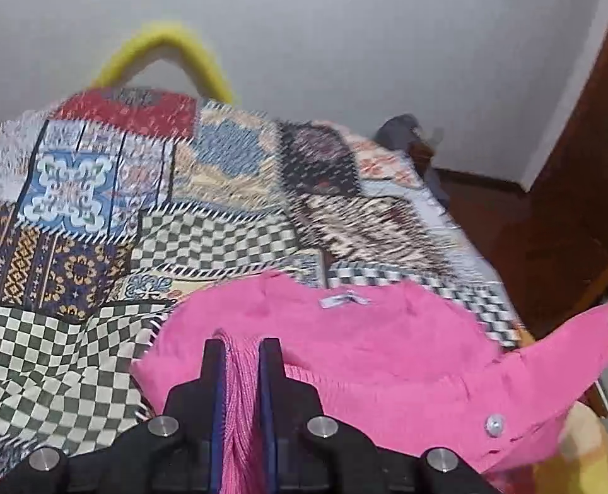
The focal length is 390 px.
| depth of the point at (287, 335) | 0.35 m |
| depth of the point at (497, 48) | 1.50 m |
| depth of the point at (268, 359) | 0.11 m |
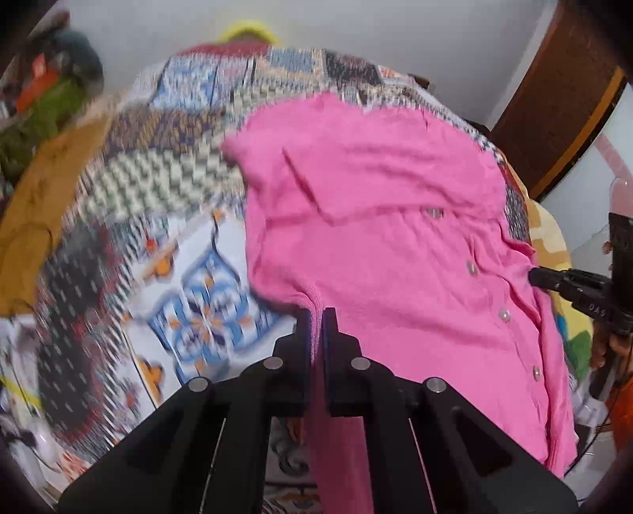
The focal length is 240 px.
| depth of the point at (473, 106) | 1.50 m |
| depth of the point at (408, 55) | 1.08 m |
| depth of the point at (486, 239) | 0.20 m |
